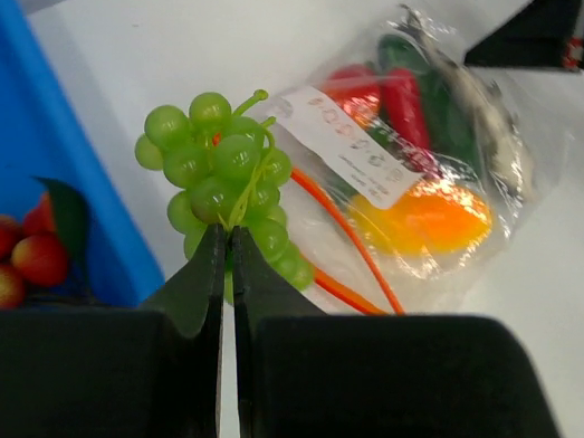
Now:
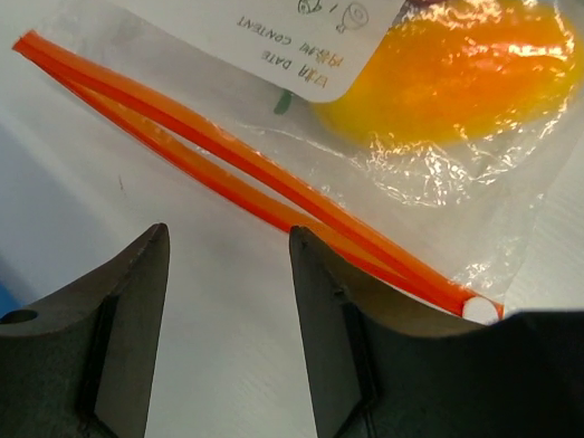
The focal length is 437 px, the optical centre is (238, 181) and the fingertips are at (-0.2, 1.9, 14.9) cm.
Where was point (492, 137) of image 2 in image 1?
[448, 254]
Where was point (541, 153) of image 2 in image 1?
[467, 269]
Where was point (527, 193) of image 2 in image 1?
[460, 289]
